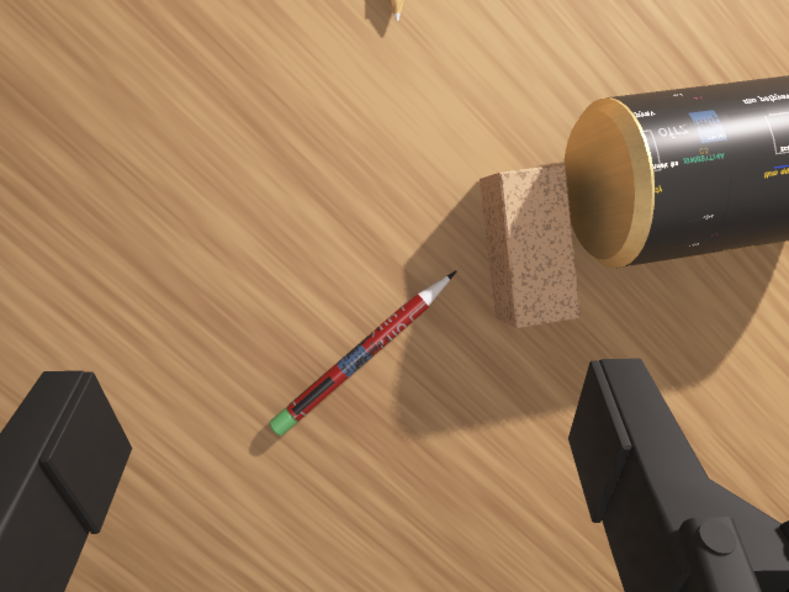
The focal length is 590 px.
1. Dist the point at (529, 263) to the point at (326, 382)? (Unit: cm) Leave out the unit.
10
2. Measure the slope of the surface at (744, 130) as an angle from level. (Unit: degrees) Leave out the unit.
21
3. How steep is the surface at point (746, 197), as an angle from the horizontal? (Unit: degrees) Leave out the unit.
21
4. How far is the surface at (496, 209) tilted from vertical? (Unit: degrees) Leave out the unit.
0
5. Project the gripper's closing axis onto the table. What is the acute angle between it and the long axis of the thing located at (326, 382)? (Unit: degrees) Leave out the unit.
39
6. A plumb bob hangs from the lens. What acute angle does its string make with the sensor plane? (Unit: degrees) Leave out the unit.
80
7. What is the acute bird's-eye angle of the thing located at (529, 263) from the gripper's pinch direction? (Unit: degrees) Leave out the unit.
83
